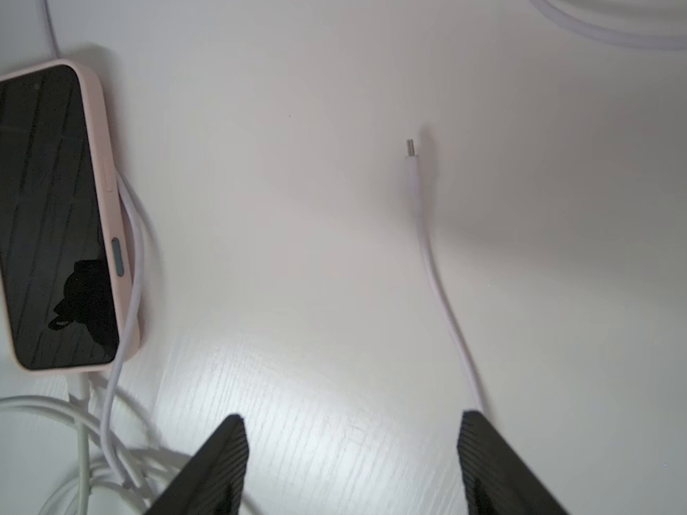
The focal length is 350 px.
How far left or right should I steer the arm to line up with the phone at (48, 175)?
left: 6.7 inches
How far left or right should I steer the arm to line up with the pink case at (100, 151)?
left: 5.5 inches
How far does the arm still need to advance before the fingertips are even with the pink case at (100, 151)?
5.0 inches
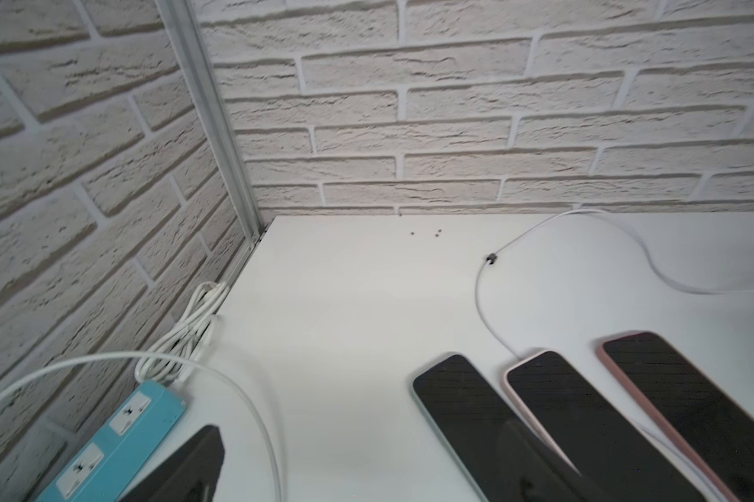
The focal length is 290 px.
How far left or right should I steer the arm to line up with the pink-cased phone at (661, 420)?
right: 10.7 inches
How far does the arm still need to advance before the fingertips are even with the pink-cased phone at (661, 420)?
4.6 inches
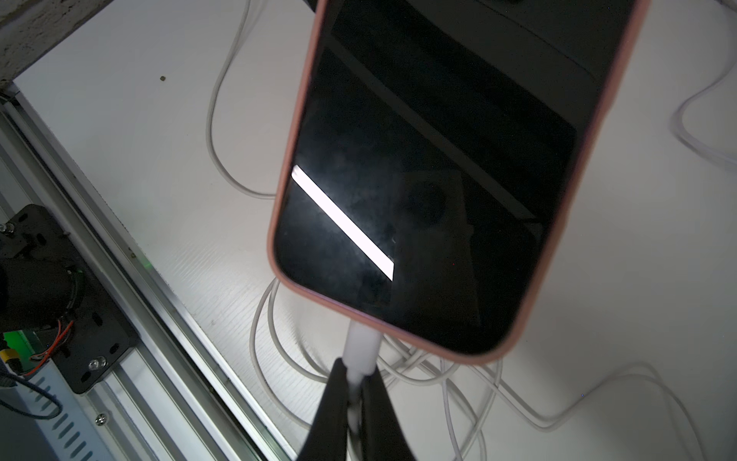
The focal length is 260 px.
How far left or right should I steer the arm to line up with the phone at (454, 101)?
right: 1.0 inches
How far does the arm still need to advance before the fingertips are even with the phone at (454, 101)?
0.6 inches
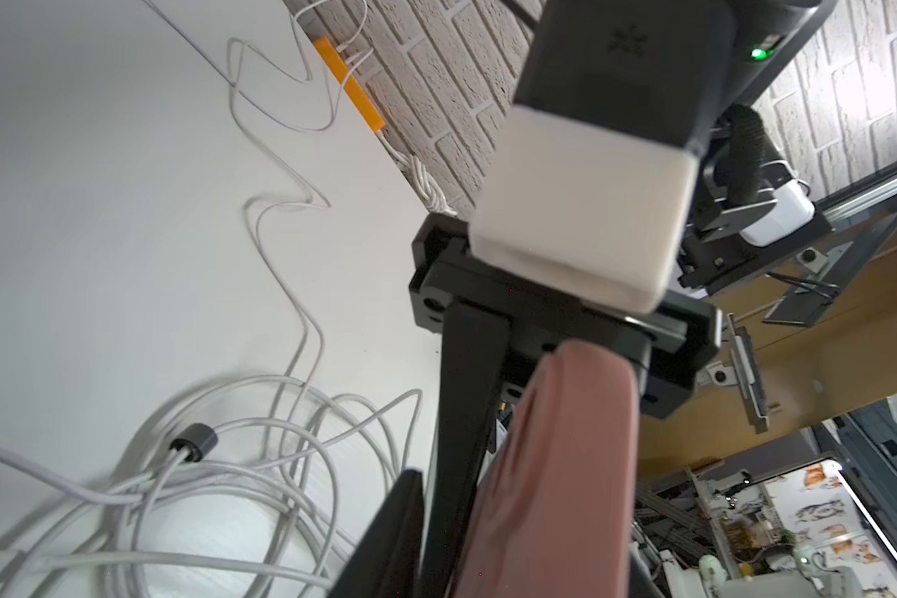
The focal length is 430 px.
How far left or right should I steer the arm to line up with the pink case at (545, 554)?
right: 0.2 inches
